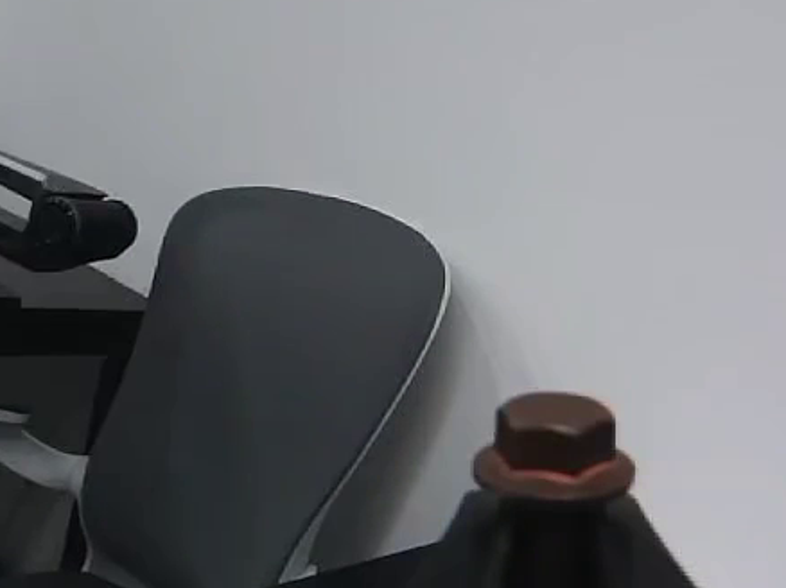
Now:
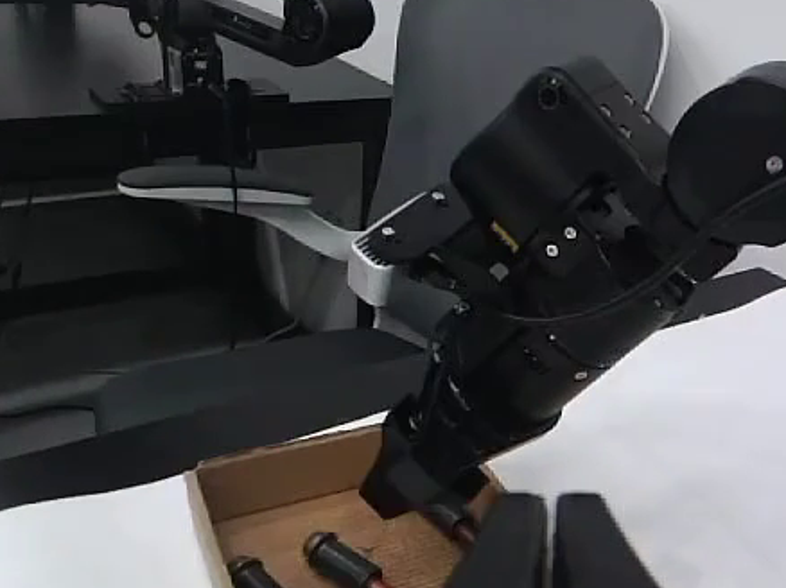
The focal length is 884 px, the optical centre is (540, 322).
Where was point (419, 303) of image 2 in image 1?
[144, 546]
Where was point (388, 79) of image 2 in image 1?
[143, 292]
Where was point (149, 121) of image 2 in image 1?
out of view
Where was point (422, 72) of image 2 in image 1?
[183, 291]
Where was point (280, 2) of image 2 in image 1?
[27, 203]
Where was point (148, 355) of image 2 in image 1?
out of view
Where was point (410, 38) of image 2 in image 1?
[173, 255]
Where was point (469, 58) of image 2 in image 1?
[239, 281]
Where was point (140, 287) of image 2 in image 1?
out of view
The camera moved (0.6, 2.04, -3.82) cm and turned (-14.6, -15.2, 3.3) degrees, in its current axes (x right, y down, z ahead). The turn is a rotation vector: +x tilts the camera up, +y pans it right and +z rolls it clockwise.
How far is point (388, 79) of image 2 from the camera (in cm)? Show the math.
Match in image 1: (143, 292)
Lens distortion: small
Corrected for the turn = (143, 292) rotated by (14.6, 15.2, -3.3) degrees = (384, 86)
Parallax in y = 86 - 79 = 7 px, too small to triangulate
Depth: about 151.1 cm
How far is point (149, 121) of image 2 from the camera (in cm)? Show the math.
Match in image 1: out of view, so can't triangulate
Depth: about 122.9 cm
